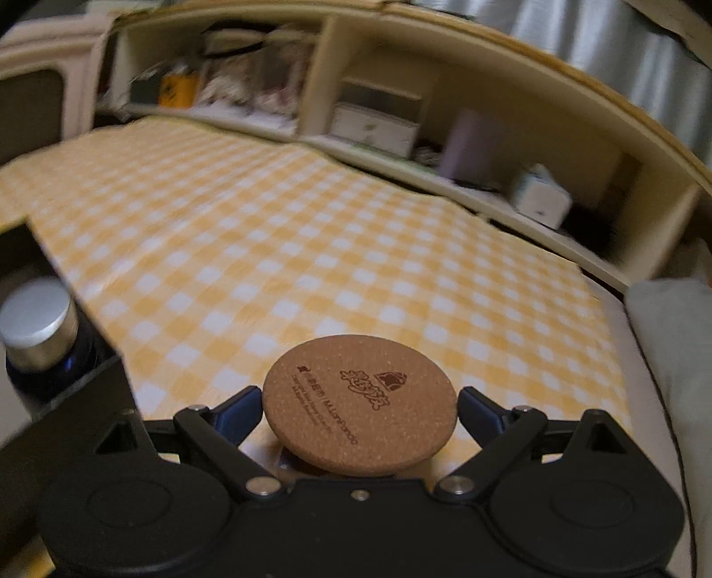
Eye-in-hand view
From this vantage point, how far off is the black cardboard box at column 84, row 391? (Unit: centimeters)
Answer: 9.1 cm
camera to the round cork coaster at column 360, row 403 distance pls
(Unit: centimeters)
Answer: 12.4 cm
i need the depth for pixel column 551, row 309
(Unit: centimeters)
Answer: 34.7 cm
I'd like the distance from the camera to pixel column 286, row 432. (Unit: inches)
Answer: 4.4 in
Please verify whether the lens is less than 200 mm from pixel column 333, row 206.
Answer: no
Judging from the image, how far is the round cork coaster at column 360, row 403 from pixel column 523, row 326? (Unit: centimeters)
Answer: 24.5 cm
